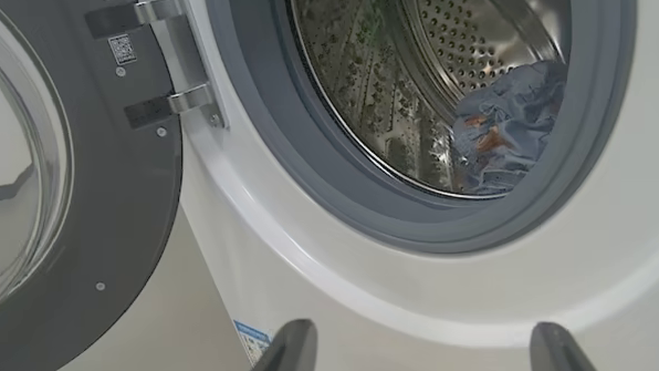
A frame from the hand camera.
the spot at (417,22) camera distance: 76 centimeters
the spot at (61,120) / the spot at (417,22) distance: 46 centimeters
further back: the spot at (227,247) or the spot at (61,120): the spot at (227,247)
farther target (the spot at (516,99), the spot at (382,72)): the spot at (382,72)
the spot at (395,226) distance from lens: 45 centimeters
